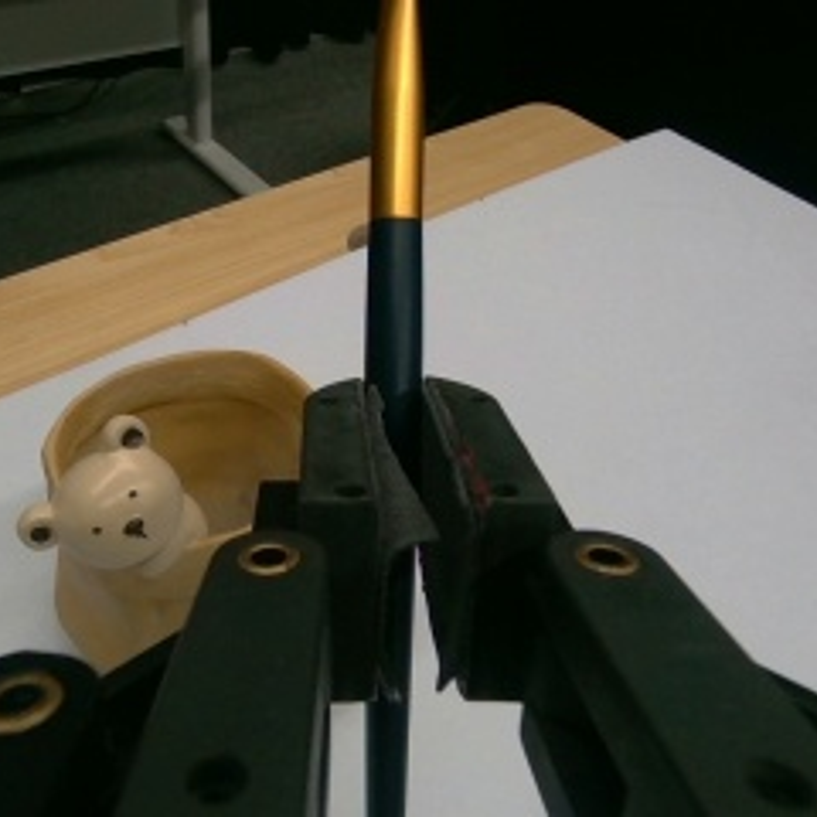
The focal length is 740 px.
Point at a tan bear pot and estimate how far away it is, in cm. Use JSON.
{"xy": [127, 525], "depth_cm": 15.6}
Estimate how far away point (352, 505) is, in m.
0.075
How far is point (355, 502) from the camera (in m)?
0.075
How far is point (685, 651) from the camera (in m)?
0.058
